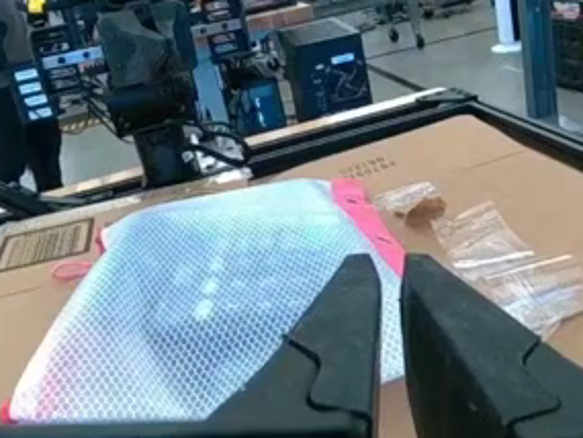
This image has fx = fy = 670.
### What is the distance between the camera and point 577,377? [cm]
approx. 6.7 centimeters

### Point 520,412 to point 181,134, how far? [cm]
approx. 71.3 centimeters

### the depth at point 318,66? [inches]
approx. 94.9 inches

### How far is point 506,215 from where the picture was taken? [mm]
approx. 501 millimeters

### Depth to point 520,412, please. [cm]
approx. 6.2 centimeters

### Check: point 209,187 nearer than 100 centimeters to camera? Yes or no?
yes

